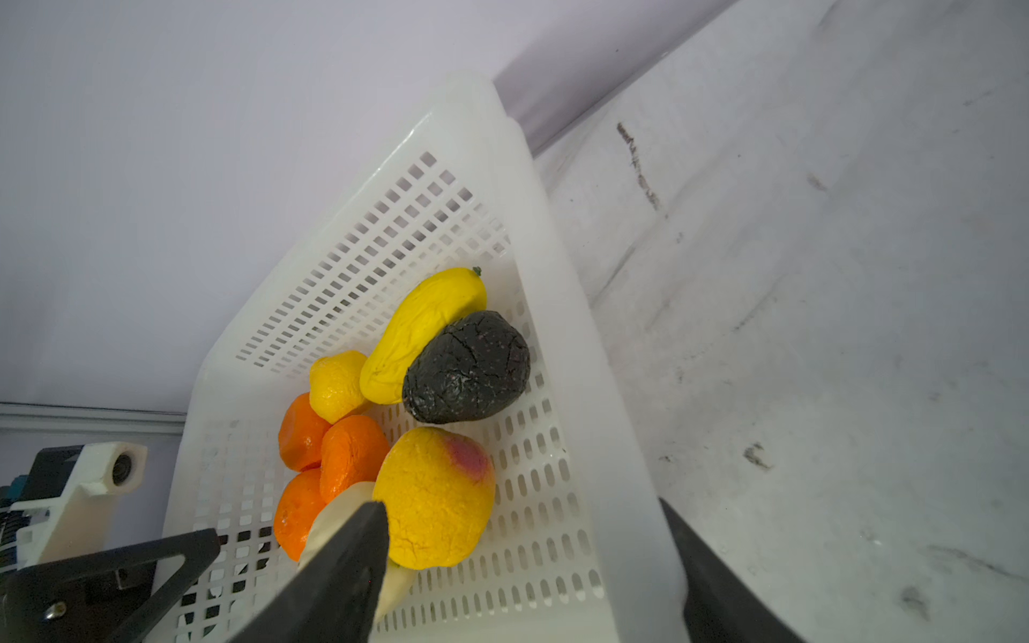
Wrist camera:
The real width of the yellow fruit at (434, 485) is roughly 60 millimeters.
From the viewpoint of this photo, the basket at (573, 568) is 172 millimeters away.
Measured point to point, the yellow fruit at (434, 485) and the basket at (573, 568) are 76 millimeters apart.
